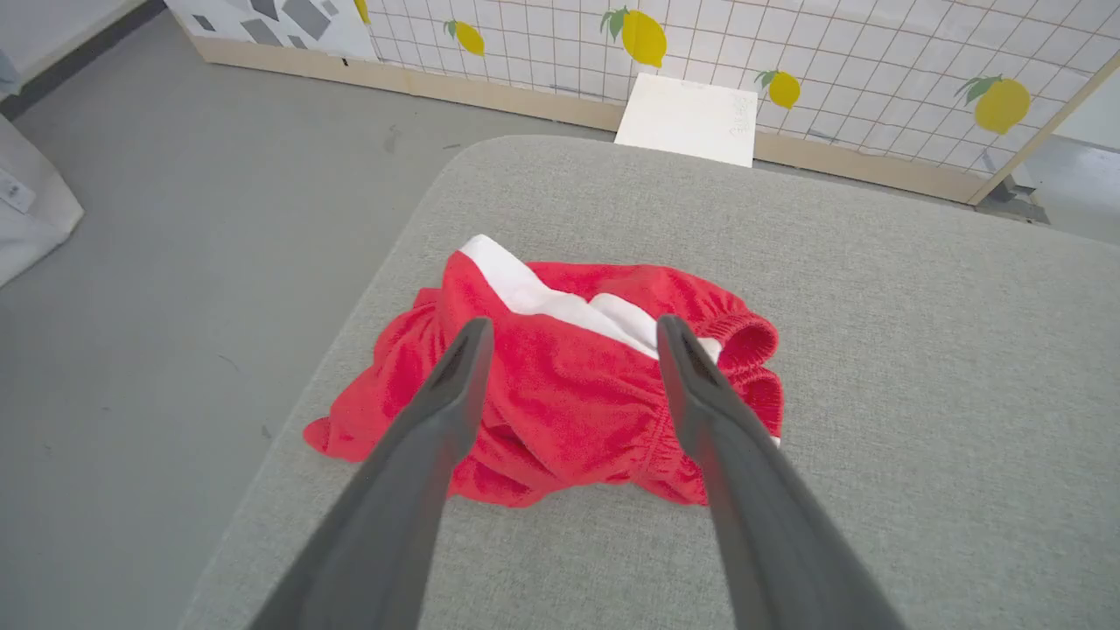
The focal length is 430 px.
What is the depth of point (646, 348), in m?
0.196
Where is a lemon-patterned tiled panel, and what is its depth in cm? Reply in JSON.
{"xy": [875, 53], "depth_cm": 65.2}
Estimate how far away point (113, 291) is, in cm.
78.3
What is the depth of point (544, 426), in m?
0.190
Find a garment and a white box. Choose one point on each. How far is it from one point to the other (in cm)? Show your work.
Garment: at (561, 395), depth ≈ 19.4 cm
White box: at (686, 119), depth ≈ 71.6 cm
Gap across the image ≈ 40.7 cm
Depth gap = 71.6 − 19.4 = 52.2 cm
Straight-line distance = √(gap across the image² + depth gap²) = √(40.7² + 52.2²) = 66.2 cm
